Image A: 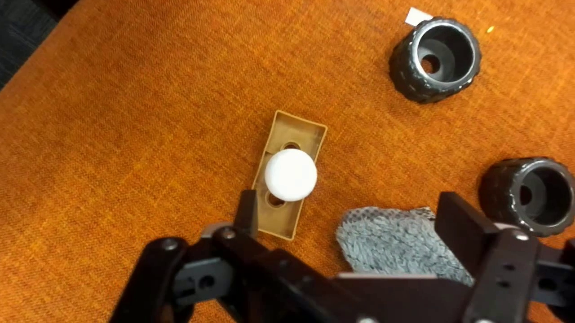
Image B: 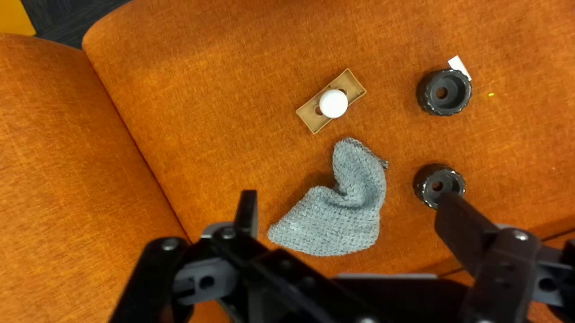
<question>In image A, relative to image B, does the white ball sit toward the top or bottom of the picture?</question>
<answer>Bottom</answer>
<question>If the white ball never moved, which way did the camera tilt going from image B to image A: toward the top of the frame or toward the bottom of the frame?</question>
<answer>Toward the top of the frame</answer>
